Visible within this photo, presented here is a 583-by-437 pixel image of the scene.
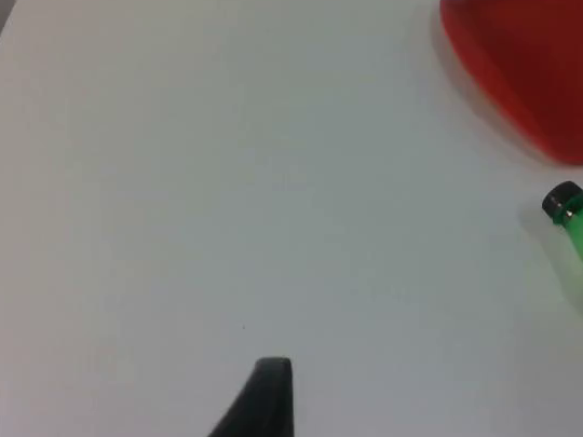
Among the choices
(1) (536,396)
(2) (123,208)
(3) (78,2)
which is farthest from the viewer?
(3) (78,2)

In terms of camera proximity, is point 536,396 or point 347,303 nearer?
point 536,396

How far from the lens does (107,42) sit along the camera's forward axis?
26.79 inches

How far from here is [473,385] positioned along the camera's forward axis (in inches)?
16.62

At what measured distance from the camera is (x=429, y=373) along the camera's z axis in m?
0.429

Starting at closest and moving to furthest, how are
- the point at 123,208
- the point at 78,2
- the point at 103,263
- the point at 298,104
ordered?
the point at 103,263 < the point at 123,208 < the point at 298,104 < the point at 78,2

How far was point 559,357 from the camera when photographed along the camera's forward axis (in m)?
0.432

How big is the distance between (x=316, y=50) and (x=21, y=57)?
0.962 ft

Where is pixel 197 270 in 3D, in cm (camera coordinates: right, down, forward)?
(-7.0, 3.8, 49.2)

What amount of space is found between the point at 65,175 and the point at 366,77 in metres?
0.285

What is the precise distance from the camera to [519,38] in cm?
64.6

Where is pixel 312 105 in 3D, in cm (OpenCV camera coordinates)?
(1.9, -10.4, 60.5)

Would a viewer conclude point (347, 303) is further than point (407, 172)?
No

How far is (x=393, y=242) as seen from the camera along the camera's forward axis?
498 mm

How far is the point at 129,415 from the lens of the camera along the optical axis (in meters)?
0.421

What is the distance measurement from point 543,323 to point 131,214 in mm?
318

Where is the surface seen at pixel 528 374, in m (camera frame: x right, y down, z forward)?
(0.153, 0.101, 0.425)

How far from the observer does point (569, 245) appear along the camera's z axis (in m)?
0.489

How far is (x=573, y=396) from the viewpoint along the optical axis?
0.414 m

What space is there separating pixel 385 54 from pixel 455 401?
1.182ft

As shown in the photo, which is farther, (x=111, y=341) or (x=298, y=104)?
(x=298, y=104)

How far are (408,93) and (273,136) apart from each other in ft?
0.440

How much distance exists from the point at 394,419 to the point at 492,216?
7.30 inches
